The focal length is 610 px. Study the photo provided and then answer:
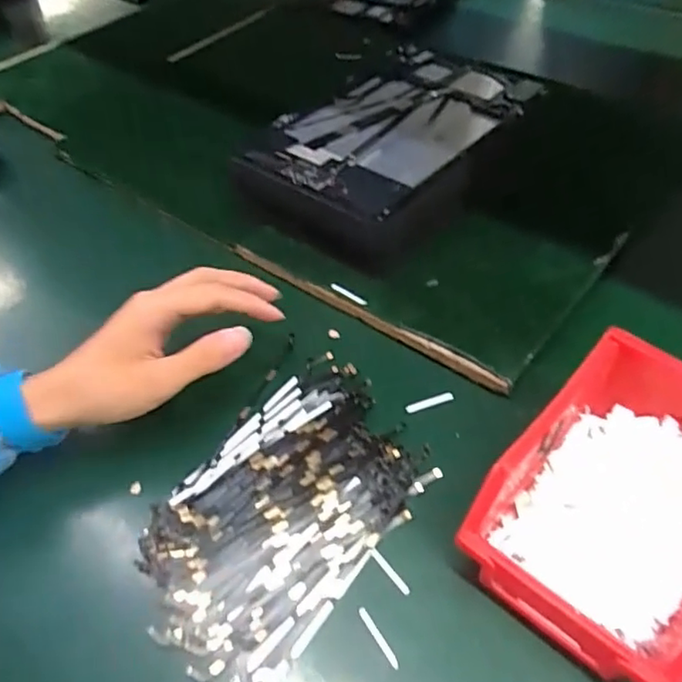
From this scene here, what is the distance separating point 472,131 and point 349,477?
0.298 m

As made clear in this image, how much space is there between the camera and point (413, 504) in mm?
343

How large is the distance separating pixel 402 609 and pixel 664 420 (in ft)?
0.570

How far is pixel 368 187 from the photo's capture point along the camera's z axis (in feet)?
1.447

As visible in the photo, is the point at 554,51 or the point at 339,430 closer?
the point at 339,430

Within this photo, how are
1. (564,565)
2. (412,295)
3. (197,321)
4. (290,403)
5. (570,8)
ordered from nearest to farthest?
1. (564,565)
2. (197,321)
3. (290,403)
4. (412,295)
5. (570,8)

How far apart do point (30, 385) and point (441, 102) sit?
1.307 feet

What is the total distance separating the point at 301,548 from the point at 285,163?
0.924ft

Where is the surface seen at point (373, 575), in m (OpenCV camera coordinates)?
(0.017, 0.126, 0.318)

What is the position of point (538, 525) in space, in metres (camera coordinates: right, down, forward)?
(0.102, 0.097, 0.316)

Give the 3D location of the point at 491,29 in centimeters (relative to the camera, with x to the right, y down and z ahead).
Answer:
(18.7, -38.6, 78.6)

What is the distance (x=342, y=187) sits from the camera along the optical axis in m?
0.435

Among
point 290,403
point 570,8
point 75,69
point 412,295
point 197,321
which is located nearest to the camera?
point 197,321

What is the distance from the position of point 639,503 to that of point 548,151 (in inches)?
13.87

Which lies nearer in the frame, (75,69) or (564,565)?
(564,565)

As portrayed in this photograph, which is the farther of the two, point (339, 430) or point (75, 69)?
point (75, 69)

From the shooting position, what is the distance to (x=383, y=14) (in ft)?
2.642

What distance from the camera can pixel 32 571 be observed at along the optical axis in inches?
12.91

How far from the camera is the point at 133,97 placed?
677mm

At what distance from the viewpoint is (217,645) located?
0.294 metres

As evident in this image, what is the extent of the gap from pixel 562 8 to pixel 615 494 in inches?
27.69

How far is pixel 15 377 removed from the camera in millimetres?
337

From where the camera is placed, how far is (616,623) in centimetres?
28.4
